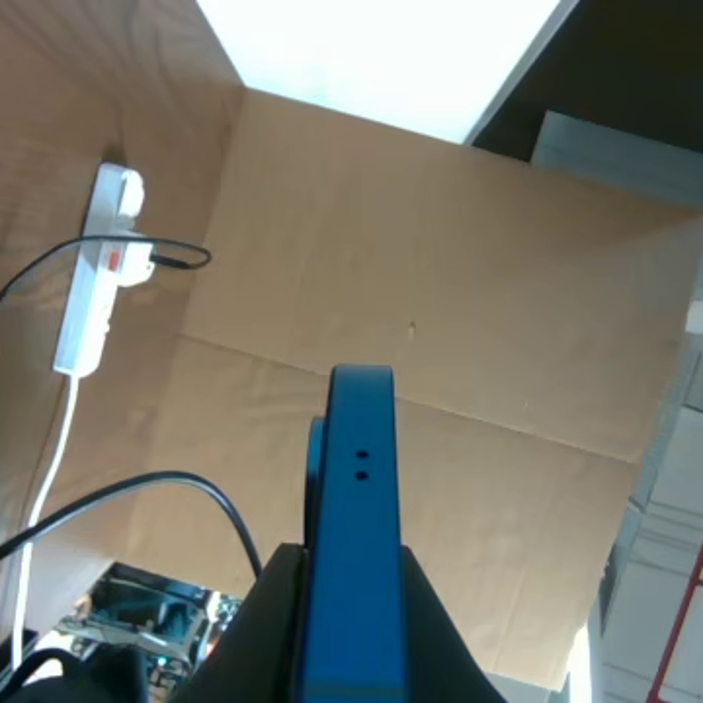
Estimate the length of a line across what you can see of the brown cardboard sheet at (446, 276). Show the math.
True size ~ 39.9 cm
Opposite edges: (413, 398), (480, 153)
Apparent size = sqrt((480 - 413)**2 + (398 - 153)**2) = 254 px
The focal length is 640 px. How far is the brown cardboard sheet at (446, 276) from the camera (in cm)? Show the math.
Distance = focal length * true size / apparent size = 640 * 39.9 / 254 = 100.5 cm
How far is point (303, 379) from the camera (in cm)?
104.1
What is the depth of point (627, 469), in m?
1.012
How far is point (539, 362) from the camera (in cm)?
100.8
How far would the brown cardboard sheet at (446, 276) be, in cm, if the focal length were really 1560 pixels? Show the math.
Distance = focal length * true size / apparent size = 1560 * 39.9 / 254 = 245.1 cm
